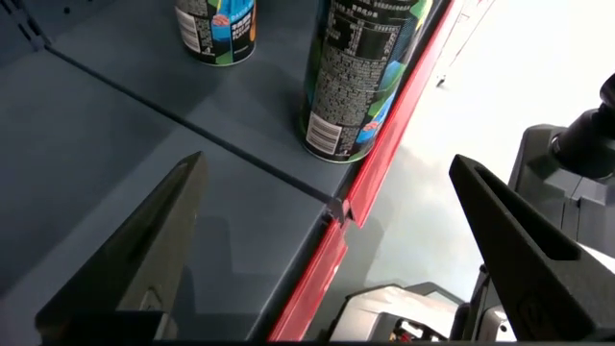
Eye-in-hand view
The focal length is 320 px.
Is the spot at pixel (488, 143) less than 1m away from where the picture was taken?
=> No
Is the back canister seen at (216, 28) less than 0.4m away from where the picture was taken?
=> Yes
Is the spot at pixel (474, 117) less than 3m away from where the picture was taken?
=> Yes
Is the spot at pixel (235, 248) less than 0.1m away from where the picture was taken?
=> No
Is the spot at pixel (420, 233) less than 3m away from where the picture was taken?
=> Yes
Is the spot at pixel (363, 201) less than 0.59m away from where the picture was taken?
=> Yes
